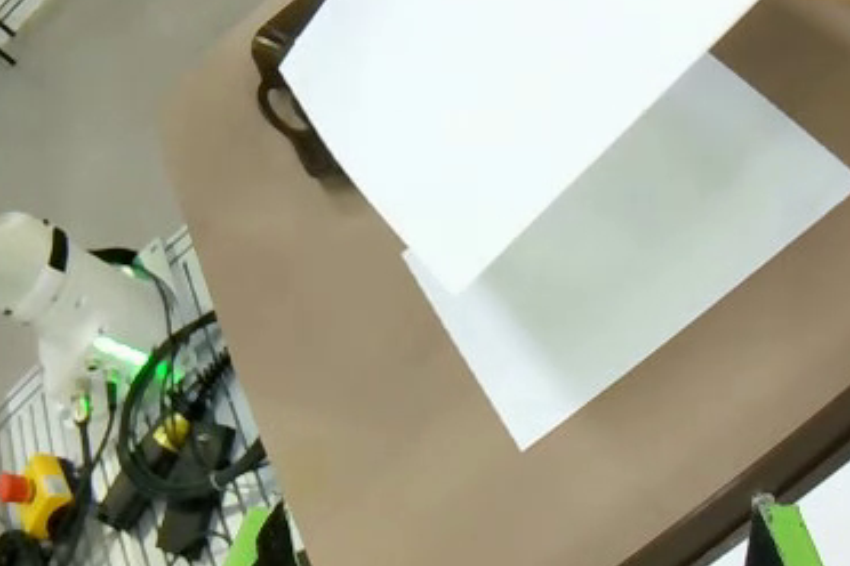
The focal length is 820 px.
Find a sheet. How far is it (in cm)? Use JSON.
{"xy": [714, 181], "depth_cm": 57.4}
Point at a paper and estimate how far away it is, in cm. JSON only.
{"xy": [480, 55], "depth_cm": 42.6}
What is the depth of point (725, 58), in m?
0.619
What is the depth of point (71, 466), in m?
0.909
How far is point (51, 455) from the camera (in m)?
0.937
